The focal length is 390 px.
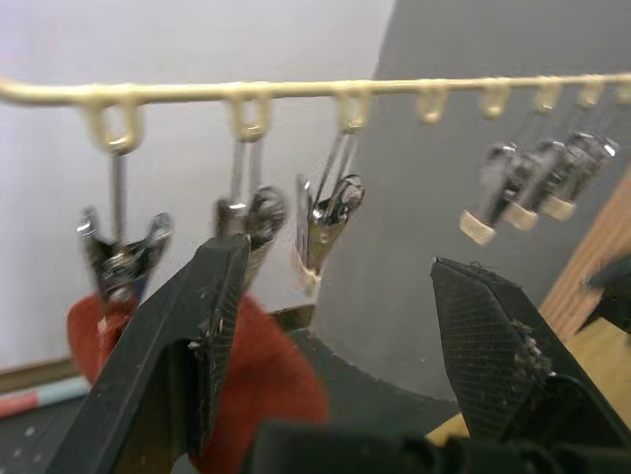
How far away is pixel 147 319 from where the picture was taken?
67 mm

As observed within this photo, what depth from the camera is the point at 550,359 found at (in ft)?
0.210

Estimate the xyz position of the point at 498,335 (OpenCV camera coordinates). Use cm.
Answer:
(3.4, 1.8, 7.2)

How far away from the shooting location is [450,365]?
90mm

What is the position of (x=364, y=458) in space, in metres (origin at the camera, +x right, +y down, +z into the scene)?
(0.006, 0.026, 0.046)

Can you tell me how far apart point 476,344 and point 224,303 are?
2.01 inches

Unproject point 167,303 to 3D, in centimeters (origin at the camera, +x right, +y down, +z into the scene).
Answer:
(-2.6, 1.2, 6.9)

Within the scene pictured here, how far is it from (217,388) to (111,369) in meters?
0.021

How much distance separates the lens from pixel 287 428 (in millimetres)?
44

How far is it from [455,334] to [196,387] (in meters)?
0.057

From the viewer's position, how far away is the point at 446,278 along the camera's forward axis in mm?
99

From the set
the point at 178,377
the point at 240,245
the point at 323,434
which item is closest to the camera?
the point at 323,434

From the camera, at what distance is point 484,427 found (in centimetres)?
7.4

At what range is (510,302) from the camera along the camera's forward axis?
0.076 m

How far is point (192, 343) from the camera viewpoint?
6.3cm

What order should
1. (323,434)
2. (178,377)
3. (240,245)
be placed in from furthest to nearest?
(240,245)
(178,377)
(323,434)

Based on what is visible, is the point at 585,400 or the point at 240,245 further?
the point at 240,245

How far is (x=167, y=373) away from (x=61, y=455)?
0.017 metres

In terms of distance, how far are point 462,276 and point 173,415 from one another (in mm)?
67

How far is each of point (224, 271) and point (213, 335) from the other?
0.051 feet

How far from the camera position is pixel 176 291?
0.072 meters

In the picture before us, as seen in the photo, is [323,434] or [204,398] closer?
[323,434]

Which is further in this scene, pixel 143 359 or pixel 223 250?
pixel 223 250
